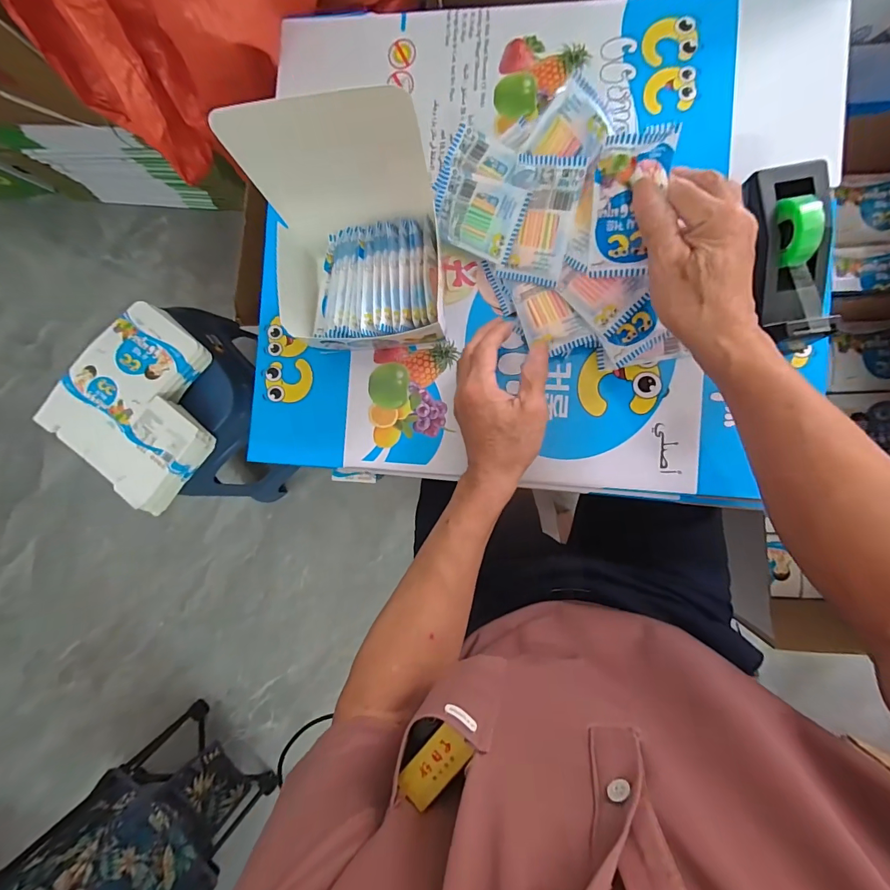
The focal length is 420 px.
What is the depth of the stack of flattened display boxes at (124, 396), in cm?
68.6
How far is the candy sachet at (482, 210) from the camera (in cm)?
40.7
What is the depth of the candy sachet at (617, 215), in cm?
33.0
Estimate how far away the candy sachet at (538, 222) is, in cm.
38.2
